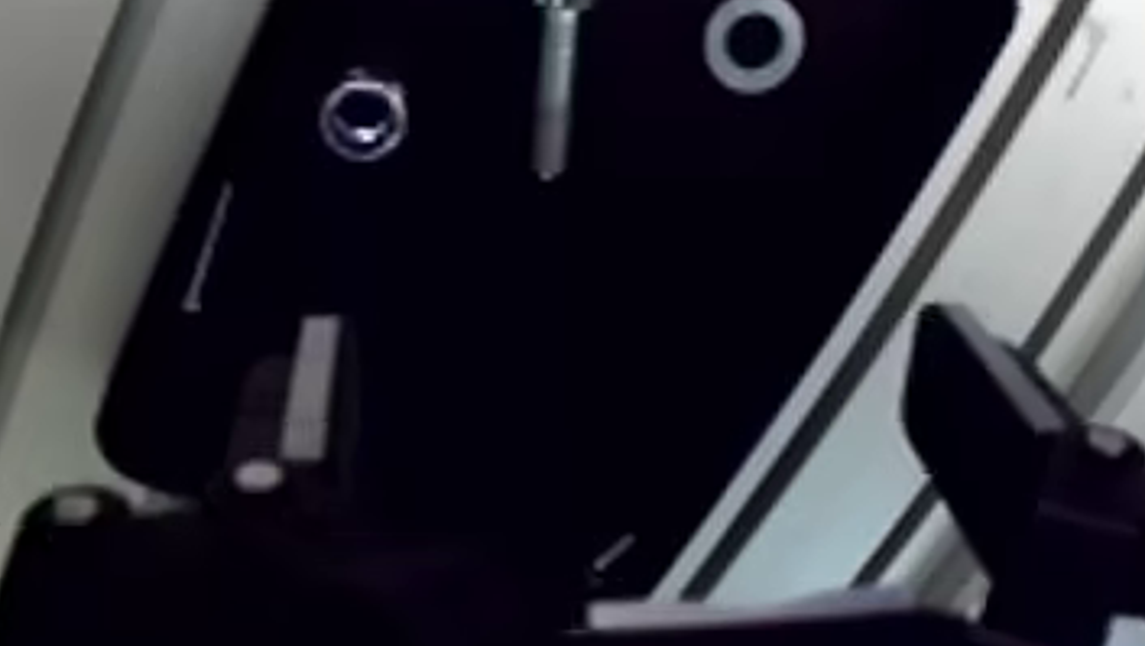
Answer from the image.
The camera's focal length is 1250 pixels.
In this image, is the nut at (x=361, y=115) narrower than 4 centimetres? yes
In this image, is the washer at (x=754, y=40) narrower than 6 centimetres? yes
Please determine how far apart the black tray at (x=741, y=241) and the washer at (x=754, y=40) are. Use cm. 4.8
